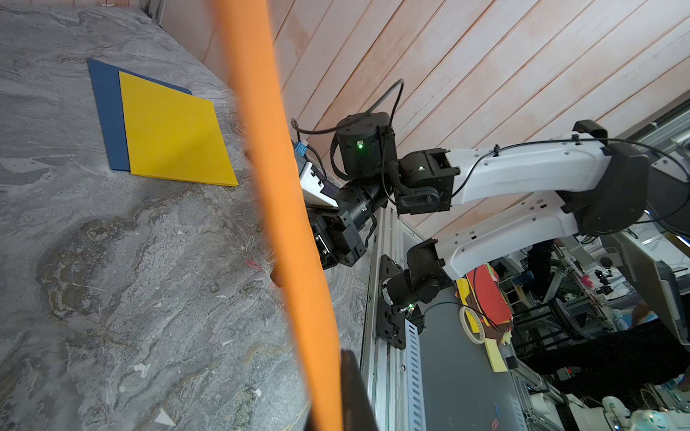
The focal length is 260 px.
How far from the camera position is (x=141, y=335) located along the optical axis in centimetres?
25.9

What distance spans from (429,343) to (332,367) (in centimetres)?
54.8

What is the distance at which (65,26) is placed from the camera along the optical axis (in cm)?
40.4

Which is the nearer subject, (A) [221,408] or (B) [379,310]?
(A) [221,408]

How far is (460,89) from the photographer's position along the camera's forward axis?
60.0 centimetres

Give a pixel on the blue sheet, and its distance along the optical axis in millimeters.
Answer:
(107, 116), 364 millimeters

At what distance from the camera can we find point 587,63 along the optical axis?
0.546 m

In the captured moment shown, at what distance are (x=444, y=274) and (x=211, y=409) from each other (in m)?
0.379

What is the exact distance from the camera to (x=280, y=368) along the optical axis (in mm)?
330

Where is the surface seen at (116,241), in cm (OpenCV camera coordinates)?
(-26.0, 2.7, 29.0)

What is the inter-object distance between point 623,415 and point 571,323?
1440 mm

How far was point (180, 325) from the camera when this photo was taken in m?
0.286

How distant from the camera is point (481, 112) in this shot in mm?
619

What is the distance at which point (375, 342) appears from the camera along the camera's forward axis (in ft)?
1.494

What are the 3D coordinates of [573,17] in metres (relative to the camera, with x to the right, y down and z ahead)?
(0.444, -0.360, 0.514)

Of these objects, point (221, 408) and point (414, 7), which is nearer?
point (221, 408)

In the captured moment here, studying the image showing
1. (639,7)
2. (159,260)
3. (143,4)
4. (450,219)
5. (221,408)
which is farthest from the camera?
(450,219)

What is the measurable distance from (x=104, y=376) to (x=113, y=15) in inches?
23.61
